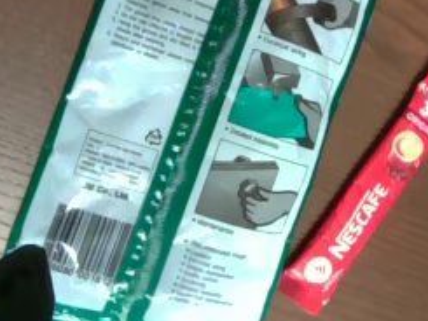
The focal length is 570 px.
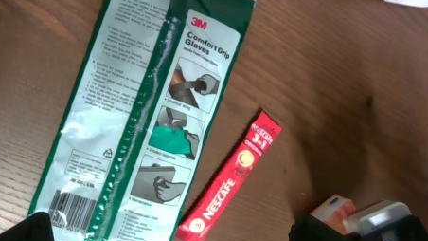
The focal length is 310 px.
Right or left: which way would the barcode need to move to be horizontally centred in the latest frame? Right
